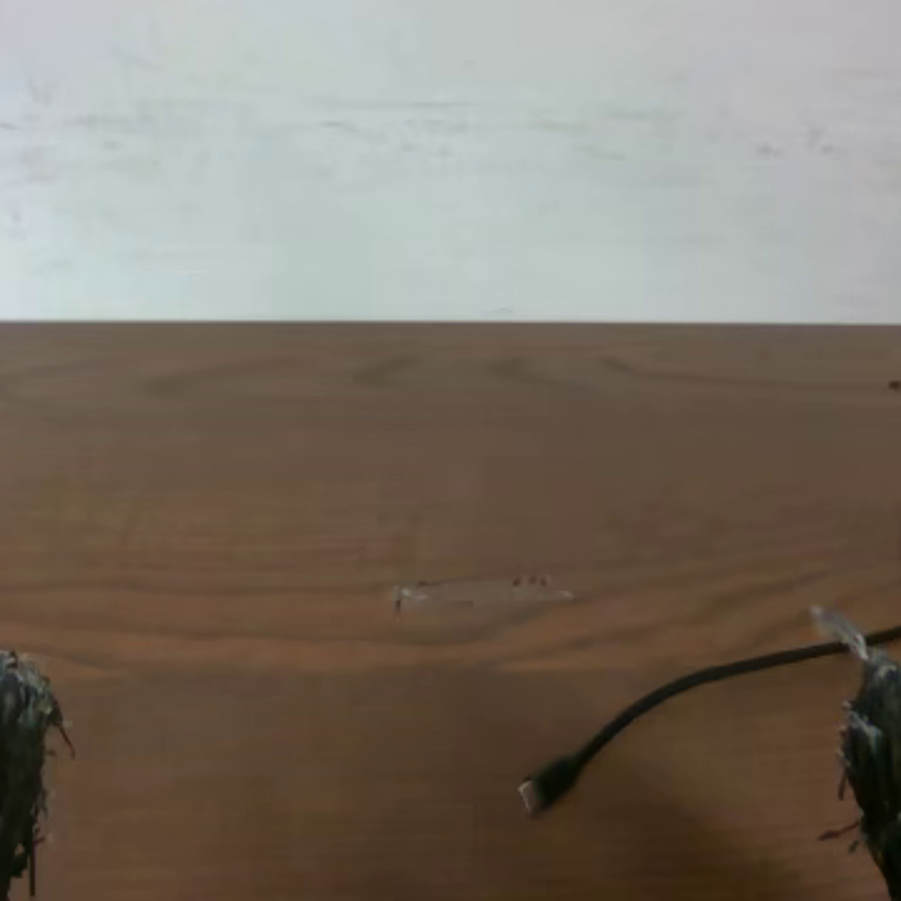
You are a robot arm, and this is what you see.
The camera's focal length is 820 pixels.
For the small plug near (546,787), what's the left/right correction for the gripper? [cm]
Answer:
right: 4.1 centimeters
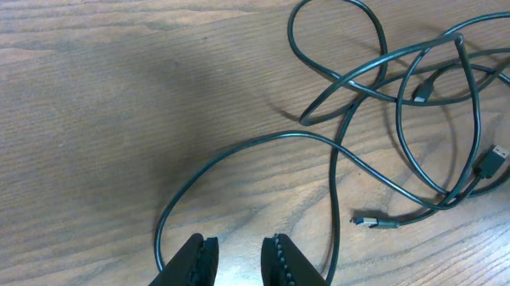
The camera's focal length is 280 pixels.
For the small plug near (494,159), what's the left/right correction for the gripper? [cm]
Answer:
right: 24.4 centimeters
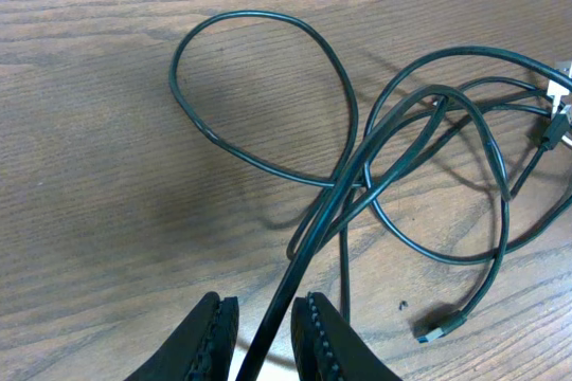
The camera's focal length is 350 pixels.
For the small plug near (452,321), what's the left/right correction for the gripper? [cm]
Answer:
right: 12.4 centimeters
